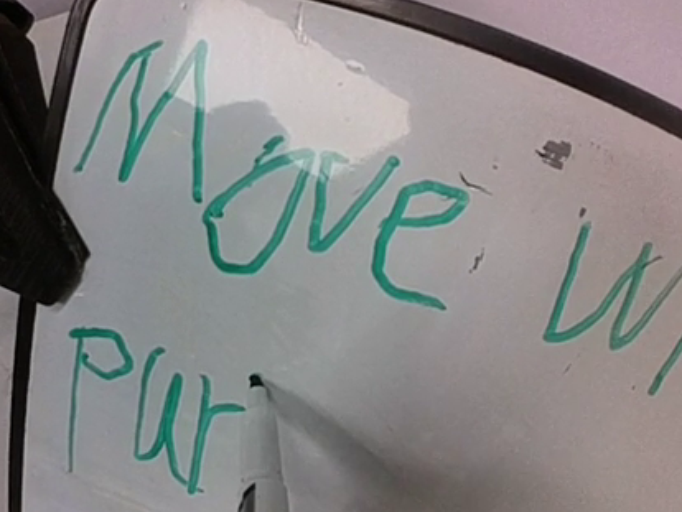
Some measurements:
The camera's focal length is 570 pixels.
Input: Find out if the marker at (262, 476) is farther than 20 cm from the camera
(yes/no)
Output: No
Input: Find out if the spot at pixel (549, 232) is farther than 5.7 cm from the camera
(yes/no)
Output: Yes
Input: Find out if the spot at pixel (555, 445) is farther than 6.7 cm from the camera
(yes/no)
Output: Yes
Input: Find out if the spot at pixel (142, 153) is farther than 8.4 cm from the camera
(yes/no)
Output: Yes
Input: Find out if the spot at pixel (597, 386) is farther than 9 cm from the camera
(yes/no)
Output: Yes
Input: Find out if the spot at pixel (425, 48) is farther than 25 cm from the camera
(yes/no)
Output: No
